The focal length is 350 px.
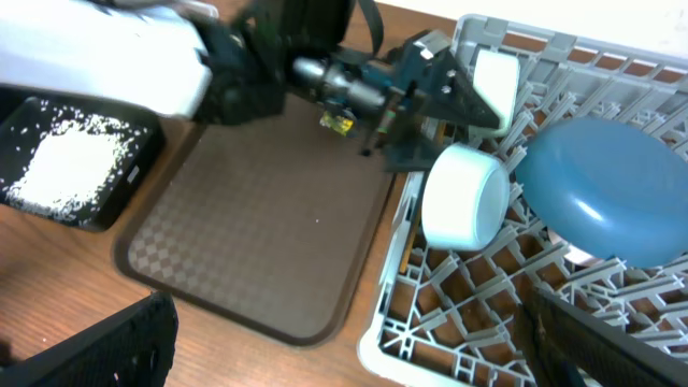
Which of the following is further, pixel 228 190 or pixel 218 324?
pixel 228 190

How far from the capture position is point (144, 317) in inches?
3.12

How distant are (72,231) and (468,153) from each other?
1.598 ft

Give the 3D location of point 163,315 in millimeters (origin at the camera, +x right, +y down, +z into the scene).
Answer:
(-45, 32, 88)

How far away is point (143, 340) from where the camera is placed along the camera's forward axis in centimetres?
7.9

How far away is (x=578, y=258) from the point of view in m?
0.386

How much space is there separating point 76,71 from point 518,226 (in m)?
0.464

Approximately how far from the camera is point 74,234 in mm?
444

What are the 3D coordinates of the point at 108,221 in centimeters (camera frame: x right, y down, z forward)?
(-29.4, 3.8, 43.7)

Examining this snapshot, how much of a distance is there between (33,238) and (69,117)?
19.1cm

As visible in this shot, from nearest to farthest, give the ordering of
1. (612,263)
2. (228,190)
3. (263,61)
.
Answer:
(263,61)
(612,263)
(228,190)

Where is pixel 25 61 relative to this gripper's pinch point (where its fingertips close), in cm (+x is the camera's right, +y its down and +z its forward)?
(-17.8, -10.8, 10.1)

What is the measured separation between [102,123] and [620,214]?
26.48 inches

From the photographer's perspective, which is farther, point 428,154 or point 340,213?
point 340,213

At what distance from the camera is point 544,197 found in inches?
14.77

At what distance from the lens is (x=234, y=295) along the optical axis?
40.9 centimetres

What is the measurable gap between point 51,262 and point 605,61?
0.799m

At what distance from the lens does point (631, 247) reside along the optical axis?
34.3 centimetres

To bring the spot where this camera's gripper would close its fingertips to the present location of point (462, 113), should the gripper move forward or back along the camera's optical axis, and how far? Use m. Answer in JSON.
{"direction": "forward", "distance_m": 0.186}

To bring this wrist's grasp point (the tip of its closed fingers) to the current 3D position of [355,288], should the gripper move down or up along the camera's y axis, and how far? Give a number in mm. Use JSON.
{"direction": "down", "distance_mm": 79}

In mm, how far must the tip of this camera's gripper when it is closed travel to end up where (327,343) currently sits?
319

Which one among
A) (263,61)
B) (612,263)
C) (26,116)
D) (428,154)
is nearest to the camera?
(263,61)

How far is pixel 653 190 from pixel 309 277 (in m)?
0.381

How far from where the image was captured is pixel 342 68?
11.82 inches

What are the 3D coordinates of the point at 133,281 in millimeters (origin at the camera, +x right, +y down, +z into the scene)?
(-247, 107, 413)

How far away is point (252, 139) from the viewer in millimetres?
511

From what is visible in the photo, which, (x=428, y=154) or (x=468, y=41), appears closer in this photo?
(x=428, y=154)
